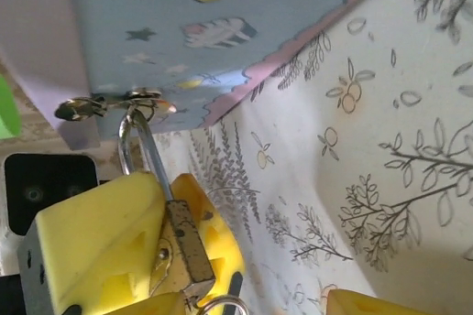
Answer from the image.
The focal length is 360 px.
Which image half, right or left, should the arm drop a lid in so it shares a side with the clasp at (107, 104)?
Left
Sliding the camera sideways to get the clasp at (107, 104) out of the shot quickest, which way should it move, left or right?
Right
